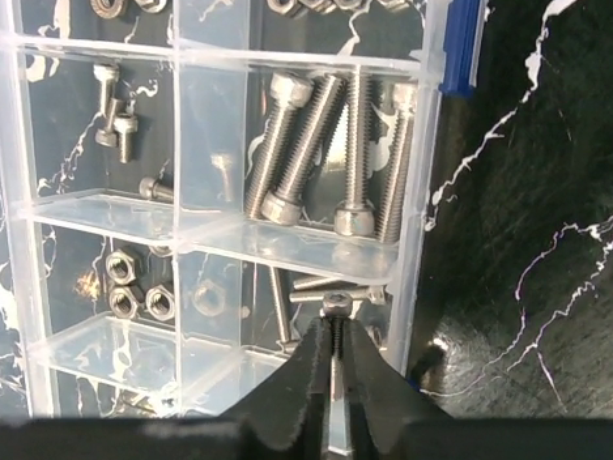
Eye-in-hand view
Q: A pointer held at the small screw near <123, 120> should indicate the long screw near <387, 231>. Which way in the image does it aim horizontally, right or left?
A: right
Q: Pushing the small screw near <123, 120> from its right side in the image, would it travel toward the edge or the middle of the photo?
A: the edge
